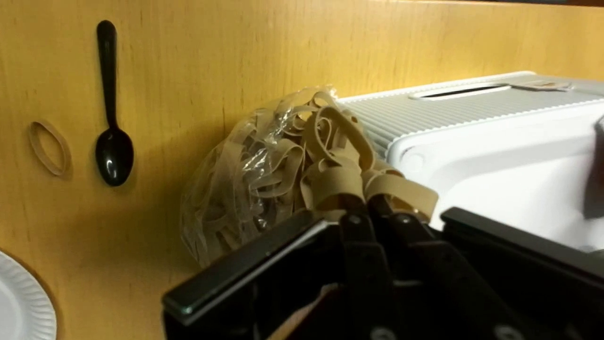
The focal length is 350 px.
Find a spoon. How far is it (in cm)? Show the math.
Pixel: (114, 152)
Endpoints: (114, 26), (114, 186)
Apparent size = 186 − 26 = 160 px
True size ≈ 15.1 cm
Distance from the camera = focal length × true size ÷ apparent size = 350 × 15.1 ÷ 160 = 33.0 cm
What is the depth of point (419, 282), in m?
0.097
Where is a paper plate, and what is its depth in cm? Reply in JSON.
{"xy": [28, 317], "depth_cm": 37.8}
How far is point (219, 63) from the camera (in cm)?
34.7
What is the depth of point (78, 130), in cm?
34.0
